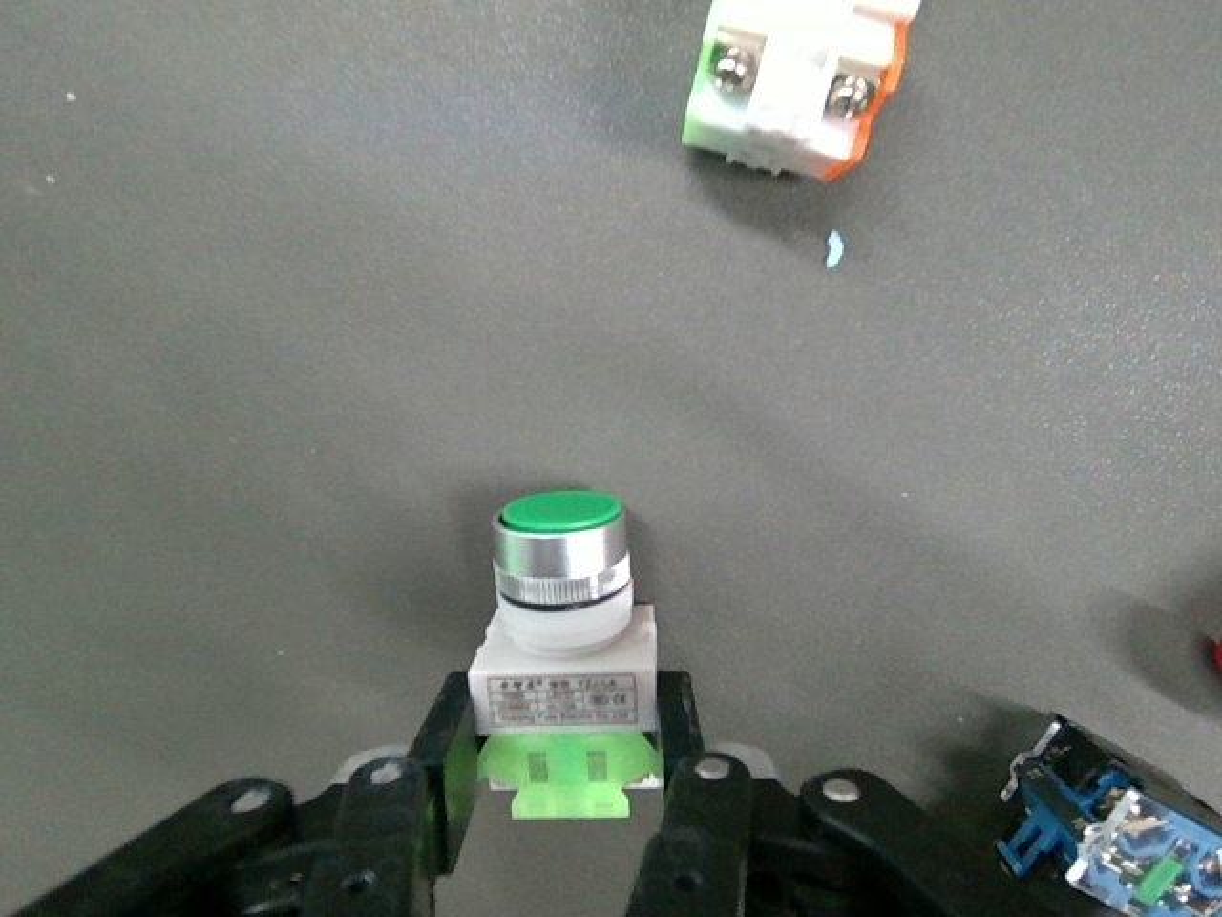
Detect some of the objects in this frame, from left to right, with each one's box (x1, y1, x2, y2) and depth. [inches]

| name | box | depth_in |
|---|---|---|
| white orange electrical component | [684, 0, 920, 181] | 4.4 |
| blue black relay | [997, 716, 1222, 917] | 5.7 |

